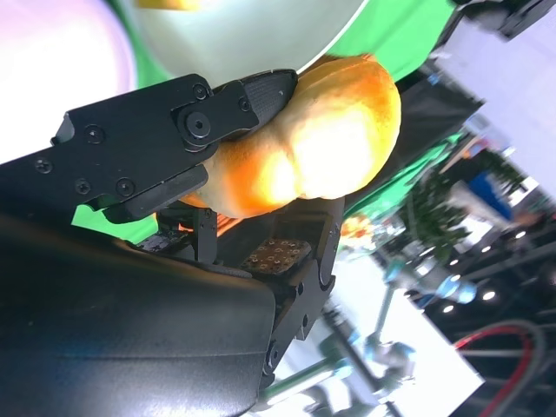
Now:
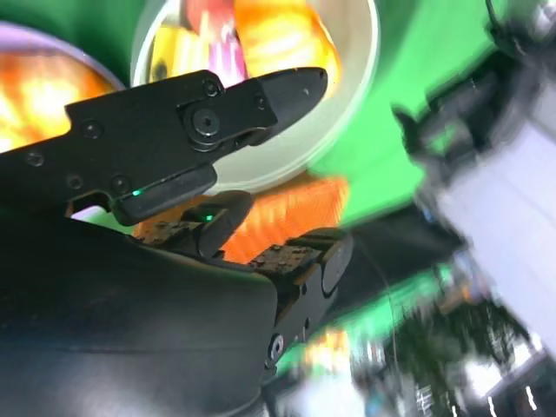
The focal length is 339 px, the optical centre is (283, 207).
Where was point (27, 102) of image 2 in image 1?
out of view
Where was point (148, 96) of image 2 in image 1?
on the gripper
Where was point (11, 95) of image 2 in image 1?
out of view
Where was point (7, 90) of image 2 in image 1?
out of view
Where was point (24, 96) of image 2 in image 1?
out of view
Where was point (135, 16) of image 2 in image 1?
out of view
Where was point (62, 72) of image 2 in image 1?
out of view
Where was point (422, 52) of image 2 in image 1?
out of view
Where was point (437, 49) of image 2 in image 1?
out of view
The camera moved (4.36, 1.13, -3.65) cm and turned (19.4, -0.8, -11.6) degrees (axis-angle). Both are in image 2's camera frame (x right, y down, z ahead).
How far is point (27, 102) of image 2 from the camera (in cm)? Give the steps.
Match in image 1: out of view, so can't triangulate
Estimated depth: about 23.2 cm
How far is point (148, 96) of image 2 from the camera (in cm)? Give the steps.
Match in image 1: it moves with the camera, so can't triangulate
Estimated depth: about 7.5 cm
